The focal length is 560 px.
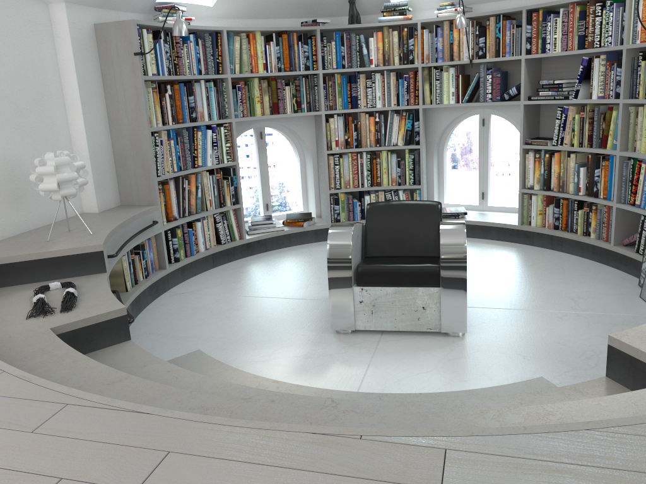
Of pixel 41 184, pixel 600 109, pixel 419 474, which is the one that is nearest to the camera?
pixel 419 474

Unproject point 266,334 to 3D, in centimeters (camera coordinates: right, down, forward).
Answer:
(-36, 69, 354)

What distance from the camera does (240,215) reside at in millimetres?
5151

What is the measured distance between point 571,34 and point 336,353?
316 cm

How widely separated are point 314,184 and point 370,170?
64cm

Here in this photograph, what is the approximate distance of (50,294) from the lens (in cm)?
295

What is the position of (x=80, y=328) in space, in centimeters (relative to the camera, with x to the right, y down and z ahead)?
(-112, 48, 259)

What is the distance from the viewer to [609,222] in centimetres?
439

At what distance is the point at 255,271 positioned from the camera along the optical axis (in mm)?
4812

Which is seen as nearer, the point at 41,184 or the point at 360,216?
the point at 41,184

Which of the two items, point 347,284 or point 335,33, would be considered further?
point 335,33

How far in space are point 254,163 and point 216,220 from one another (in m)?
19.0

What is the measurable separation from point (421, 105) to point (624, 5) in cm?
184

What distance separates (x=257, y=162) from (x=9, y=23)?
34.3 ft

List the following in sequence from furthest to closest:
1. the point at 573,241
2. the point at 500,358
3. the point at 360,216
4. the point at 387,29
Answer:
the point at 360,216, the point at 387,29, the point at 573,241, the point at 500,358

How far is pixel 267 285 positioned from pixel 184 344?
3.55 feet

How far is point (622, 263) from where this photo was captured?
13.9 feet

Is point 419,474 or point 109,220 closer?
point 419,474

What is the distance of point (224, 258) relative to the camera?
5.06 meters

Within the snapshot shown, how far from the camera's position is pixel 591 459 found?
3.86 ft

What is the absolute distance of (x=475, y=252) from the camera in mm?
4957

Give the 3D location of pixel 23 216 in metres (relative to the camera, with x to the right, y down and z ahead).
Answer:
(-1.96, -0.06, 3.66)

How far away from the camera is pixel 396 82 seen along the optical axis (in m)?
5.39
